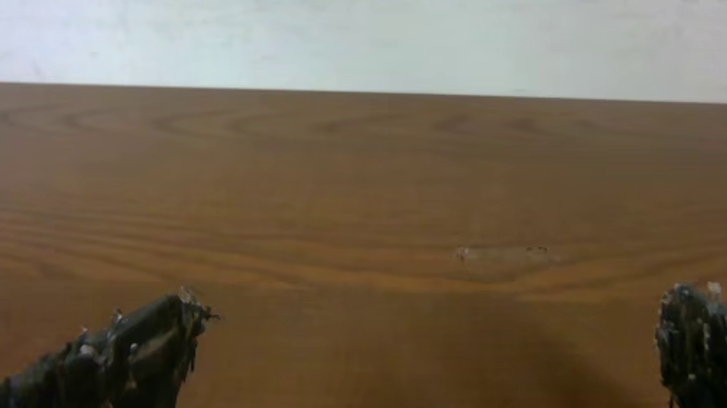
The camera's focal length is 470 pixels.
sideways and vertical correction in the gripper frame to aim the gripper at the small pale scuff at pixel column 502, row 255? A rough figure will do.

Aligning the claw with the small pale scuff at pixel column 502, row 255 in the gripper's frame takes 63 mm to the right and 137 mm down.

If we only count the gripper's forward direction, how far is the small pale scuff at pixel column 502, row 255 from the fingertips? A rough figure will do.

Something like 228 mm.

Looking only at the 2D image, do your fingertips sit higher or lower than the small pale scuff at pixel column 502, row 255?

The fingertips are lower in the 2D image.

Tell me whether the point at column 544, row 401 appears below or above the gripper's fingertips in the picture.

In the picture, the point at column 544, row 401 is below the gripper's fingertips.

